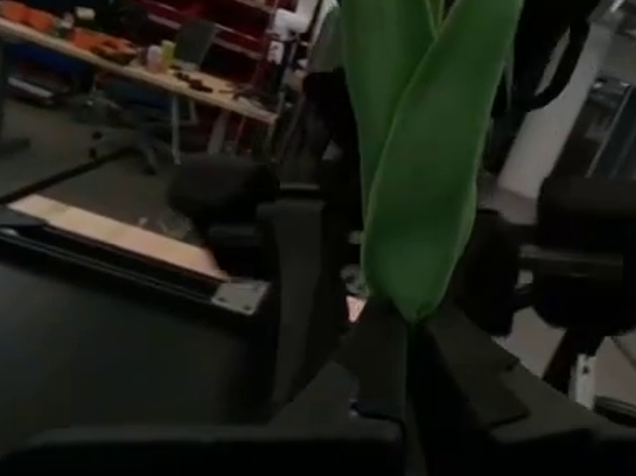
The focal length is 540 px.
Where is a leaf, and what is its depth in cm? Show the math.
Position in the image: (422, 191)
Edge pixels: (398, 109), (484, 129)
Span in the image = sqrt((484 - 398)**2 + (129 - 109)**2) = 88 px
Actual span ~ 1.6 cm
Distance = focal length * actual span / span in the image = 540 * 1.6 / 88 = 9.8 cm
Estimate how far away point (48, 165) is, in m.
3.19
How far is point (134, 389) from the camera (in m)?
0.49
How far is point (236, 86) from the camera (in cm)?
311.0
